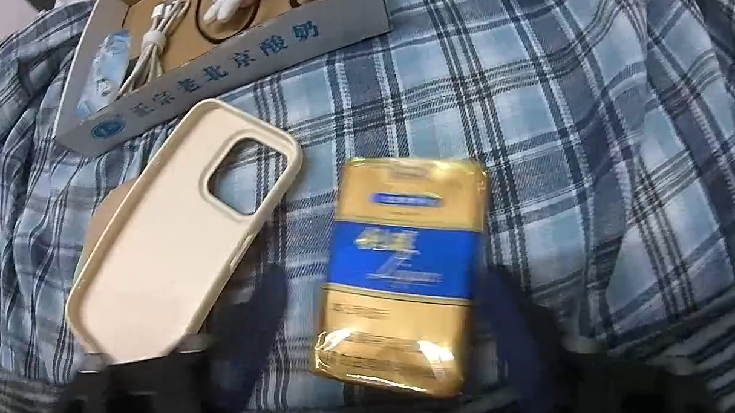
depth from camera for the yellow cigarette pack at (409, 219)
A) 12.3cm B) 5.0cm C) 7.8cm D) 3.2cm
A
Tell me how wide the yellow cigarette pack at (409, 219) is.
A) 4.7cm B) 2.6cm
A
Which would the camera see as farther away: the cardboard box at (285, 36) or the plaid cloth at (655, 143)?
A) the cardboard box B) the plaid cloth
A
